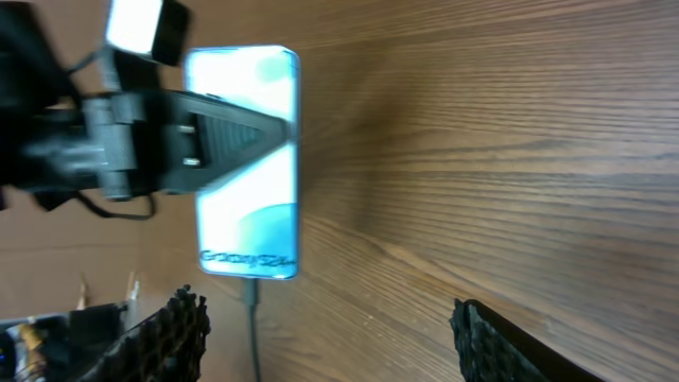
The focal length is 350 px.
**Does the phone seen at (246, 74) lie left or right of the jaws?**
Left, that's it.

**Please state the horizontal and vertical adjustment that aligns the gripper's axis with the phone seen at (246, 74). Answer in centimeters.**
It's 5.8 cm left and 4.7 cm up.

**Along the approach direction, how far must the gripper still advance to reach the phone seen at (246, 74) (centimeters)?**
15.6 cm forward.

